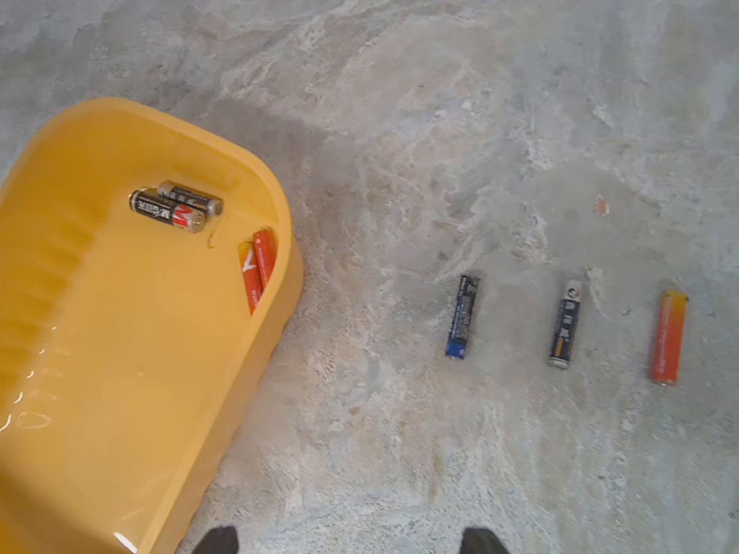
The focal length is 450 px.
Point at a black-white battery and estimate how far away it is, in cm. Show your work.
Position in the image: (569, 306)
Edge pixels: (557, 367), (575, 280)
Span in pixels = sqrt((575 - 557)^2 + (367 - 280)^2) = 89 px
Actual span ≈ 4.3 cm
Distance from the camera = focal length * actual span / span in pixels = 450 * 4.3 / 89 = 21.7 cm
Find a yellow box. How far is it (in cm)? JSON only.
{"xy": [61, 409], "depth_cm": 28.2}
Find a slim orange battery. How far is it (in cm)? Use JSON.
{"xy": [261, 251], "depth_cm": 26.9}
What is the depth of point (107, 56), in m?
0.34
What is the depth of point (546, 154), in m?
0.26
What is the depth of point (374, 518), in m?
0.24
